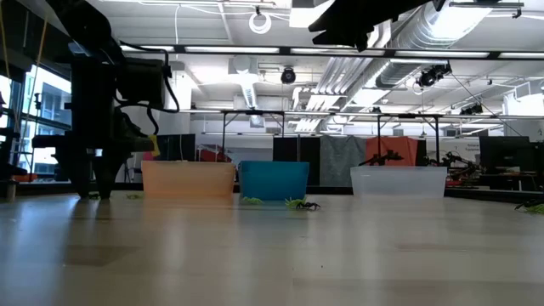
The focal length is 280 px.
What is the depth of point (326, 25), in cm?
46.3
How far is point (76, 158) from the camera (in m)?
0.431
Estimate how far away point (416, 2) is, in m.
0.447
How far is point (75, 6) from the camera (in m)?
0.402
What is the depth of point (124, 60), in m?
0.425
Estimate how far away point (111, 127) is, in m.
0.432
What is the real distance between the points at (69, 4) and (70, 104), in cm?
14.6
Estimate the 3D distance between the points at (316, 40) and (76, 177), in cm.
46.9
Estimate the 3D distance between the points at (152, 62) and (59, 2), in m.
0.147
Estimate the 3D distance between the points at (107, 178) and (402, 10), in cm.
54.3
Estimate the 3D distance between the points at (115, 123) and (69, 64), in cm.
10.3
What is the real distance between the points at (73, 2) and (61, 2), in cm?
1.8
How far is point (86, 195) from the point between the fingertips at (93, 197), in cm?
1.7
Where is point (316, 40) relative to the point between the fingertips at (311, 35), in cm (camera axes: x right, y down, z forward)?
1.2, 0.2, 1.7
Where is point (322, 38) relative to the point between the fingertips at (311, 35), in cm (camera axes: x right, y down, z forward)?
2.3, 0.0, 1.5
